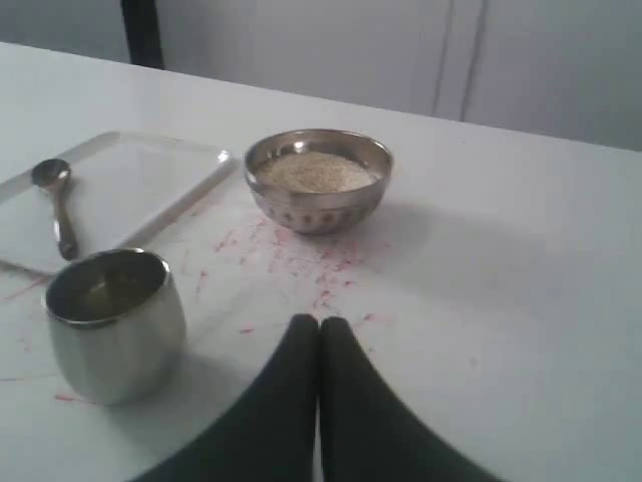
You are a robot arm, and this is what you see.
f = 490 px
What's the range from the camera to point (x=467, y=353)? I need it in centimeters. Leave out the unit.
35
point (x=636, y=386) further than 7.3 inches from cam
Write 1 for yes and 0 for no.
1
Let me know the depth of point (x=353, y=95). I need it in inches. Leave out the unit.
47
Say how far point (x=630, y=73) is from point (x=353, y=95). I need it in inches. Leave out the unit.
22
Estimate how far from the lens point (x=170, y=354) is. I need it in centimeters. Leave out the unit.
30
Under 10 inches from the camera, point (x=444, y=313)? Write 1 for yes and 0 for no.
0
